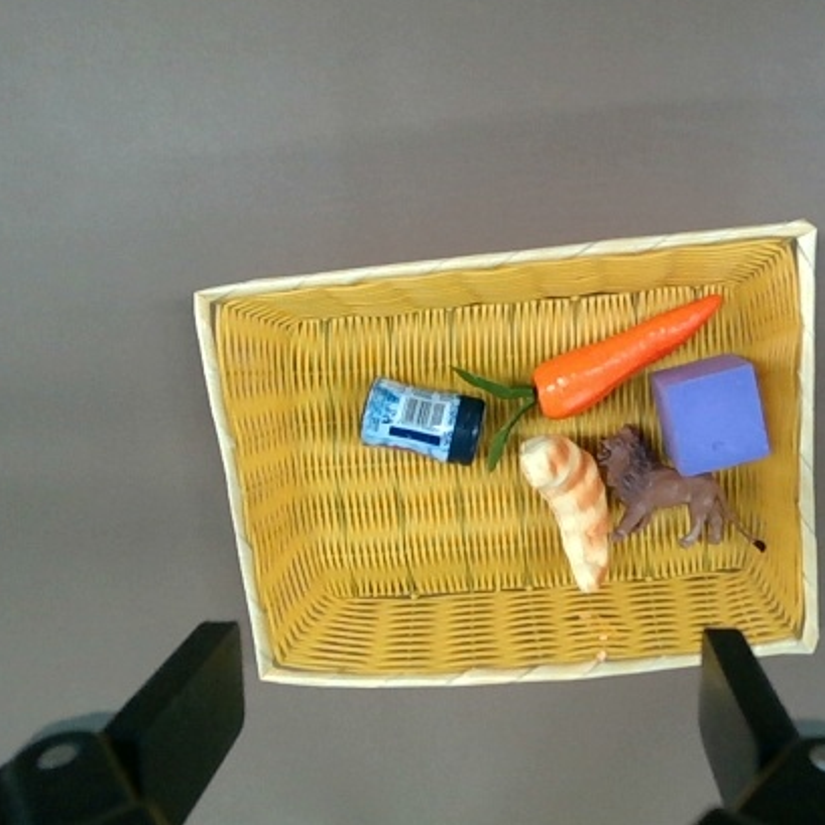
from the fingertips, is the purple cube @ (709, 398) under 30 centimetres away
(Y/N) N
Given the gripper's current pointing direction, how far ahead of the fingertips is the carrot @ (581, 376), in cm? 35.8 centimetres in the pointing direction.
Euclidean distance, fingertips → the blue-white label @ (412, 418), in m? About 0.360 metres.
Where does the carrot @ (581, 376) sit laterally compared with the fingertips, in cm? 4.8 centimetres to the right, roughly.
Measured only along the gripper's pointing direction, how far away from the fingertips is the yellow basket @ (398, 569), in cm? About 40.4 centimetres along the axis.
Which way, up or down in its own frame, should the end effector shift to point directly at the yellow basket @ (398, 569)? You'd move down.
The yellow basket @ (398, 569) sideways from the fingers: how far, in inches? Should be 3.3 inches to the left.
